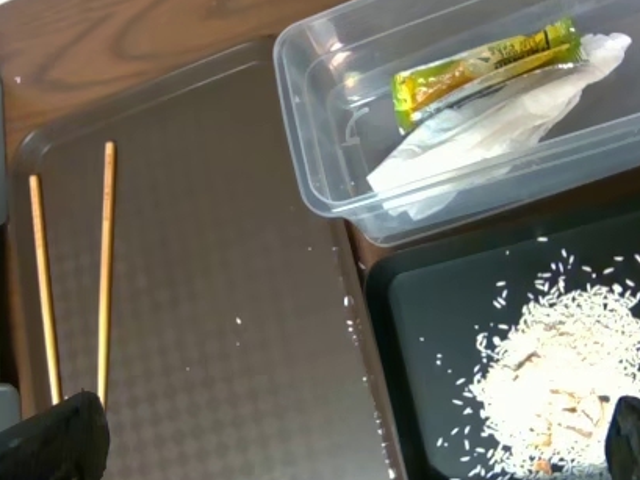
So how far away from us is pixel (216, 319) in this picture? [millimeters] Around 412 mm
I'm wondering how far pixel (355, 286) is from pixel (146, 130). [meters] Around 0.241 m
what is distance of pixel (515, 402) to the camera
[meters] Around 0.334 m
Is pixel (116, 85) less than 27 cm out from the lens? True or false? False
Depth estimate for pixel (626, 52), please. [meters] Around 0.355 m
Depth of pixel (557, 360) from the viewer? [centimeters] Around 33.1 cm
